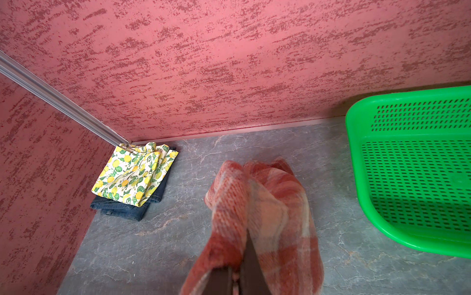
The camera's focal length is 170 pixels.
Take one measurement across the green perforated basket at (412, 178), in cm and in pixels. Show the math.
Actual size ≈ 26.8 cm
Opposite edges: (408, 92), (408, 246)
Size in the image = 246 − 92 = 154 px
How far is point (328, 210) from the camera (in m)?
0.358
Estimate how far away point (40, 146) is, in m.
0.508
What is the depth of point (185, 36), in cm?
34.3
